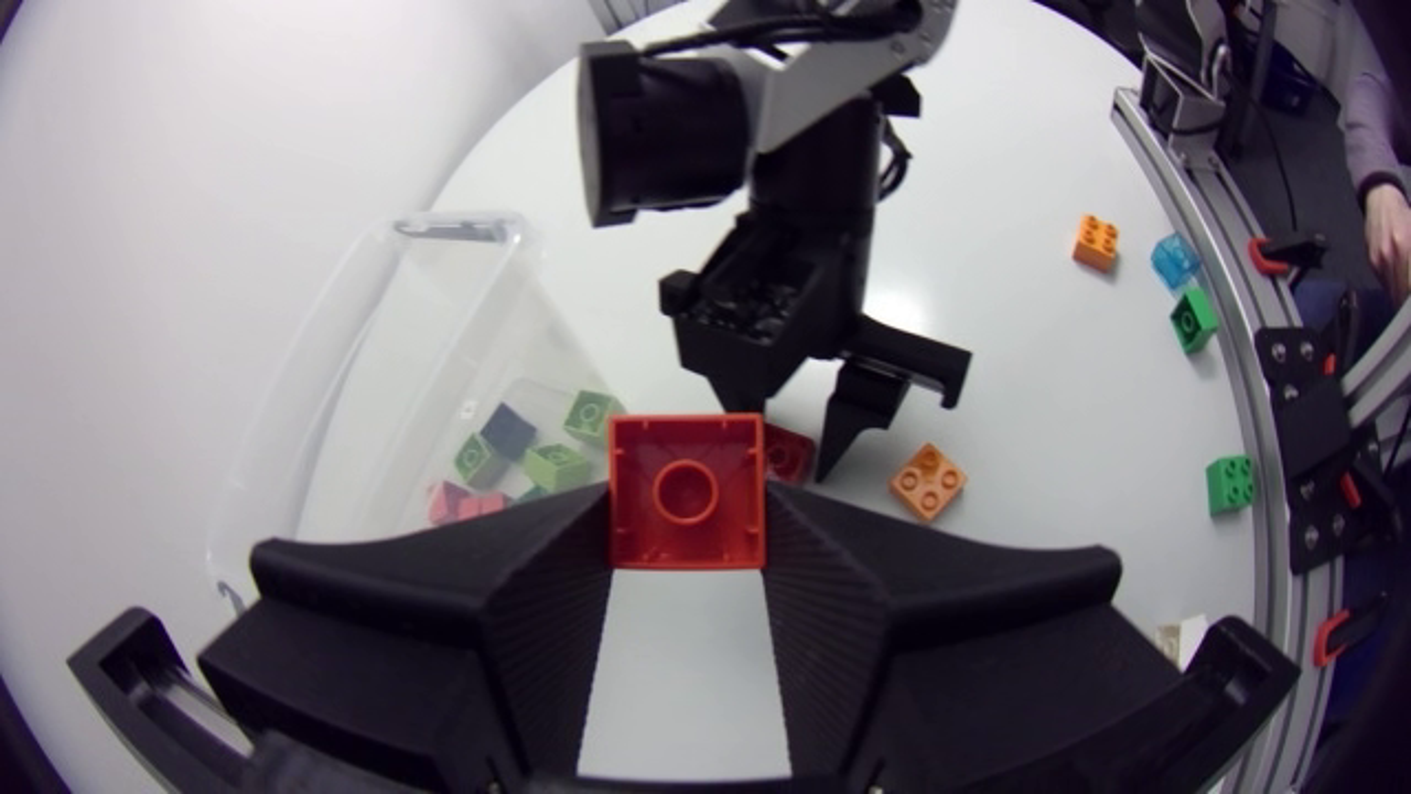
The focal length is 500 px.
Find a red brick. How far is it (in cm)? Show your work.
Location: (686, 490)
Endpoints: (686, 415), (686, 570)
Apparent span = 570 - 415 = 155 px
True span ≈ 3.2 cm
Distance from the camera = focal length × true span / apparent span = 500 × 3.2 / 155 = 10.3 cm
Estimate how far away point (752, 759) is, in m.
0.207
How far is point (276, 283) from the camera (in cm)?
45.1
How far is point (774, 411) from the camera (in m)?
0.308
